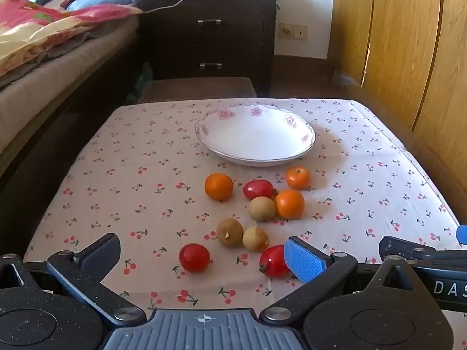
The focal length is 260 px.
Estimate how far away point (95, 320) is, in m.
0.055
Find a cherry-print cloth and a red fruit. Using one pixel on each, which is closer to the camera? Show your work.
Cherry-print cloth: at (123, 167), depth ≈ 36.8 cm
Red fruit: at (194, 258), depth ≈ 22.9 cm
Depths: 22.9 < 36.8
Answer: red fruit
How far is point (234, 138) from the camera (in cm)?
41.3
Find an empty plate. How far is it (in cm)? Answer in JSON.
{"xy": [302, 126], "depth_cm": 39.9}
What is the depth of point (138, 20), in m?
0.884
